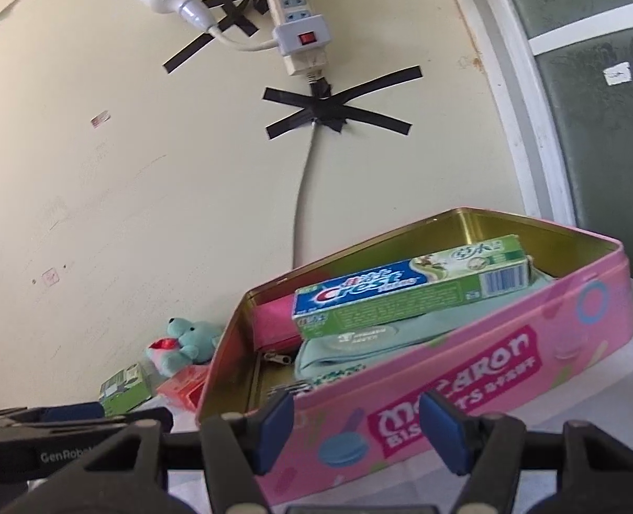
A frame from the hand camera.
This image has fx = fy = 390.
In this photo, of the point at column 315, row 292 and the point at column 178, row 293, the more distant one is the point at column 178, row 293.
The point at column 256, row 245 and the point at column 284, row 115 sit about 18 centimeters from each other.
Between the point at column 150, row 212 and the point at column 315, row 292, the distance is 32 centimeters.
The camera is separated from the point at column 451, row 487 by 17 centimeters.
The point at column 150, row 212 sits 52 centimeters from the camera.
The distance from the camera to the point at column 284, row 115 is 51 centimeters.
